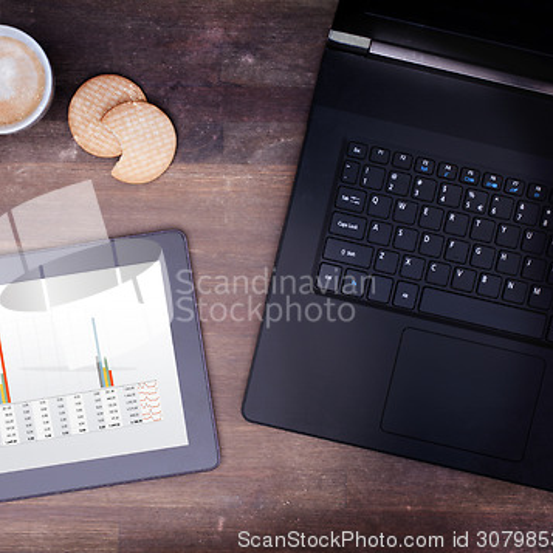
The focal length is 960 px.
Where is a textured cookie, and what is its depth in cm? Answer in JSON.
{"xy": [141, 141], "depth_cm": 69.4}
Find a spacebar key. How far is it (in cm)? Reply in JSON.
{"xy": [482, 313], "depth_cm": 68.2}
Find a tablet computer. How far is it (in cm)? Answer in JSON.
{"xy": [28, 374], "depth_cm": 70.5}
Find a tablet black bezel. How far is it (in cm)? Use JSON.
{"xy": [37, 476], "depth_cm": 70.7}
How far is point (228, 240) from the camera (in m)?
0.71
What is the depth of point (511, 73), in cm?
67.4
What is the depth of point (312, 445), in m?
0.71
